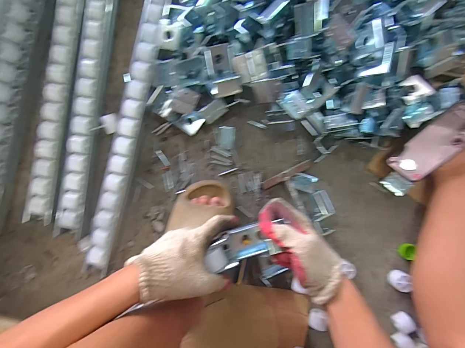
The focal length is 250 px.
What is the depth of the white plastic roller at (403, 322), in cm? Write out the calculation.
Edge pixels: (396, 312), (410, 333)
Real size ~ 5.0 cm
Size in the image = sqrt((410 - 396)**2 + (333 - 312)**2) = 25 px
Depth = focal length * real size / size in the image = 250 * 5.0 / 25 = 50.0 cm
